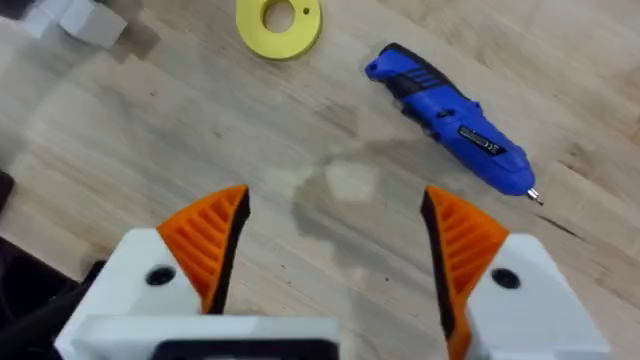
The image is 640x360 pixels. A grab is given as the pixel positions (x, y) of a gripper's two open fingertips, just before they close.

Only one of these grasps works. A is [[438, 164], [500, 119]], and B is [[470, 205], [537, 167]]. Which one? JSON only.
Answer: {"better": "A", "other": "off_balance"}

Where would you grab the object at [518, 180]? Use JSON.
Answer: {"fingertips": [[422, 145], [473, 90]]}

